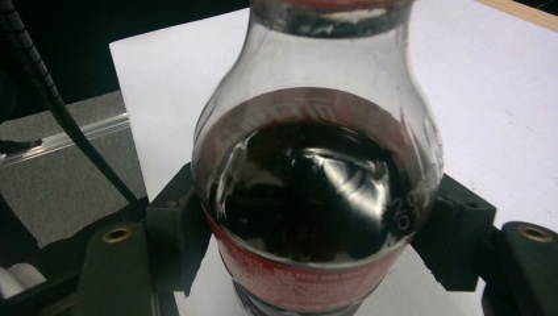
distance from camera to the cola bottle at (309,198): 6 cm
depth margin pixel (188,303) over pixel (348,232): 11 cm
nearer item, pixel (165,179) vs pixel (378,260): pixel (378,260)
range to pixel (278,152): 6 cm
camera depth of pixel (40,125): 127 cm
direct distance pixel (40,125)–the cola bottle at (309,198): 162 cm
lens-to-pixel (509,29) distance: 35 cm
